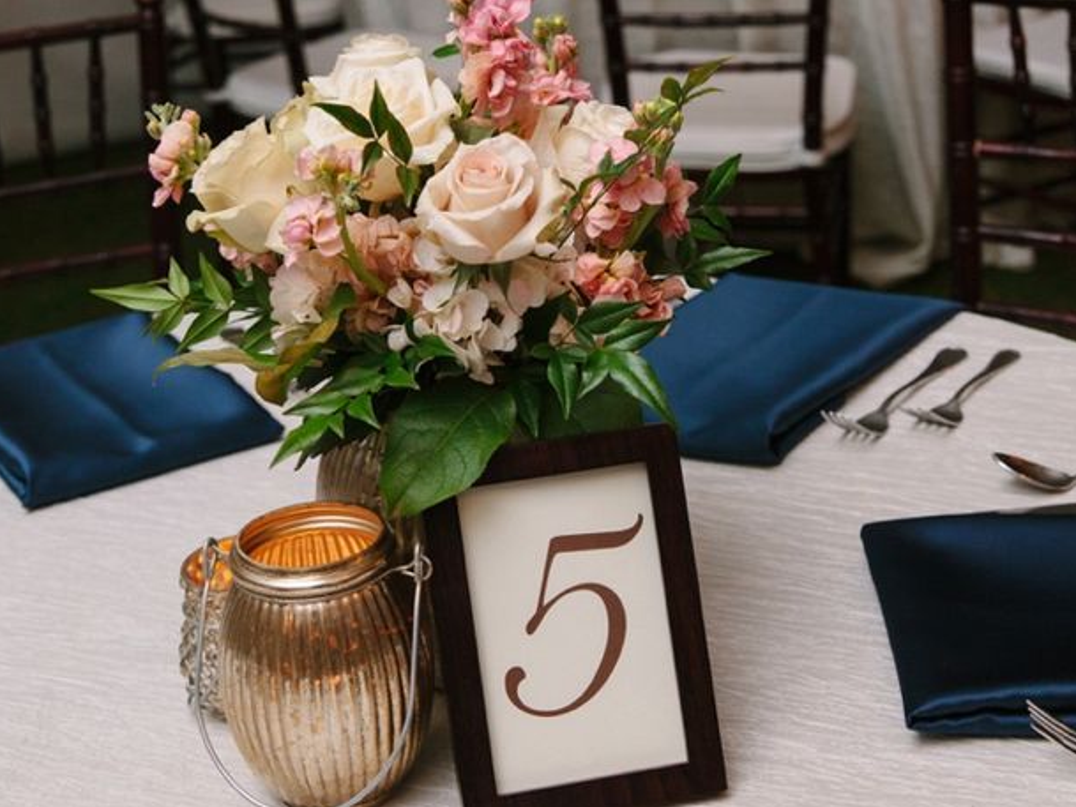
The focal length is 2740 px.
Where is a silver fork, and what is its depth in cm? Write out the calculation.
Pixel: (893, 399)
Edges: (843, 431), (963, 348)
Span in the image = √((963 - 843)² + (431 - 348)²) = 146 px
Physical span ≈ 12.0 cm
Depth = focal length × physical span / span in the image = 2740 × 12.0 / 146 = 225.2 cm
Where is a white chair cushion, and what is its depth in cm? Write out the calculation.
Pixel: (758, 117)
Edges: (633, 99), (854, 115)
Span in the image = √((854 - 633)² + (115 - 99)²) = 222 px
Physical span ≈ 31.4 cm
Depth = focal length × physical span / span in the image = 2740 × 31.4 / 222 = 387.5 cm
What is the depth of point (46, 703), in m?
2.018
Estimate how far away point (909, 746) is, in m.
1.931
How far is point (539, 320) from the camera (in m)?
1.898
